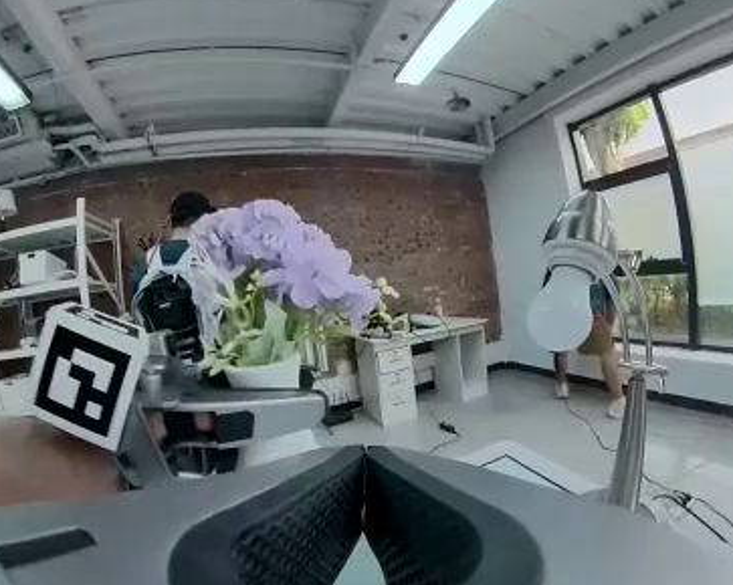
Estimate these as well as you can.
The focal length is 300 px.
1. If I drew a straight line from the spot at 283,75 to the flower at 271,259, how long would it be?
Roughly 8.8 feet.
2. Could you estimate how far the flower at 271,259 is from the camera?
It's roughly 0.6 feet from the lens.
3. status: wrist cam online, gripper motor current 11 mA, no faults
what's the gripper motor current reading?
11 mA
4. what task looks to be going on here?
No clear task is visible; the gripper's jaws look closed and nothing is obviously being handled.
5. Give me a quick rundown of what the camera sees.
An indoor room with a brick wall, a white desk with drawers, metal shelving and a large window on the right. Up close there are purple flowers in a white pot, a metal lamp with a bare bulb, and a white cube with a black square marker. Two people are in the background, one of them wearing a backpack.
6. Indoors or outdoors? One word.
Indoors
